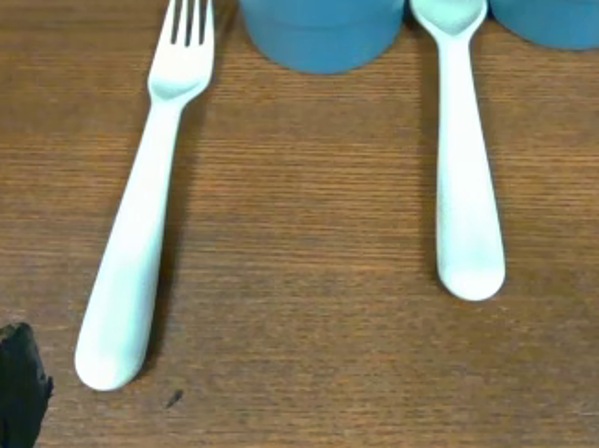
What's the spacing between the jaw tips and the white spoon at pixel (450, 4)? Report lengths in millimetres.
192mm

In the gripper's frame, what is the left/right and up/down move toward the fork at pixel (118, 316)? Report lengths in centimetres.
left by 6.8cm; down by 6.1cm

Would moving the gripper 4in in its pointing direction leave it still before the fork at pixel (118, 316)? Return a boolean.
false

